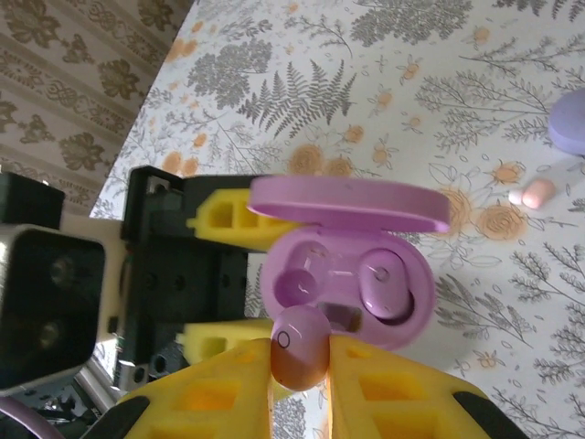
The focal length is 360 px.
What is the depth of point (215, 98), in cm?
48.3
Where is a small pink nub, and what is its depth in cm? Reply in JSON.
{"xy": [532, 191], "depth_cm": 24.3}
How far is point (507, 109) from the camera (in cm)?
28.0
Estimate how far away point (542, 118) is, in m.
0.265
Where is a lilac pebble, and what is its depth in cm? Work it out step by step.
Position in the image: (567, 123)
Endpoints: (566, 94), (566, 152)
Size in the image = 152 − 94 = 58 px
Physical size ≈ 3.8 cm
Depth = focal length × physical size / size in the image = 360 × 3.8 / 58 = 23.6 cm
